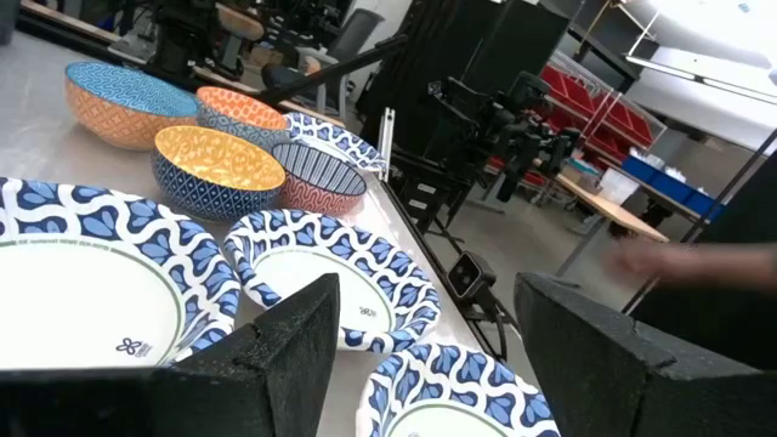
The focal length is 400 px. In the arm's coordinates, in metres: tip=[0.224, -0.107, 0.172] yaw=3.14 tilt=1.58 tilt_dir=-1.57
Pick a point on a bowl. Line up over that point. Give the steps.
Bowl: at (203, 183)
Where the gripper would land: below the picture
Error right in the picture ≈ -0.139 m
Error up in the picture ≈ 0.227 m
Picture right, in the arm's axes = (cos(yaw), sin(yaw)) = (cos(3.14), sin(3.14)) = (-1.000, 0.002)
Picture up, in the arm's axes = (-sin(yaw), cos(yaw)) = (-0.002, -1.000)
Move = error right · picture right + error up · picture up = -0.139 · (-1.000, 0.002) + 0.227 · (-0.002, -1.000) = (0.139, -0.227) m
Goal = tip + move = (0.224, -0.107) + (0.139, -0.227) = (0.363, -0.334) m
Distance to move = √(0.139² + (-0.227)²) = 0.266 m
Lined up before moving (within 0.02 m)? 0.266 ≥ 0.02, so no
